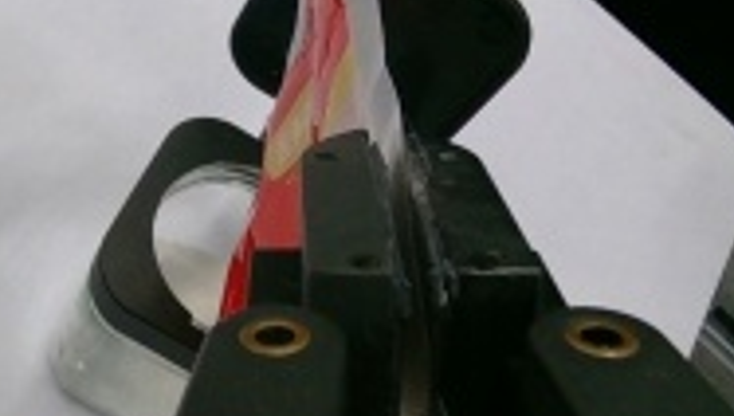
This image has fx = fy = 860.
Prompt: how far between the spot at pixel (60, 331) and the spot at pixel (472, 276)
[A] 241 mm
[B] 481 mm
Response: [A]

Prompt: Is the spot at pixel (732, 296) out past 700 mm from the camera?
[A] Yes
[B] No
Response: [A]

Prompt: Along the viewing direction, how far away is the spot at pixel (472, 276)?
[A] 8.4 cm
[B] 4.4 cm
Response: [A]

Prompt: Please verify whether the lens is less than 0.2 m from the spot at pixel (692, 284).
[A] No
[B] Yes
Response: [A]

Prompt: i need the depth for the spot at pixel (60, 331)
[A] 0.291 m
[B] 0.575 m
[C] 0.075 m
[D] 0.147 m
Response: [A]

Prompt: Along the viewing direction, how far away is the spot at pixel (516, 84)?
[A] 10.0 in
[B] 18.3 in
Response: [B]

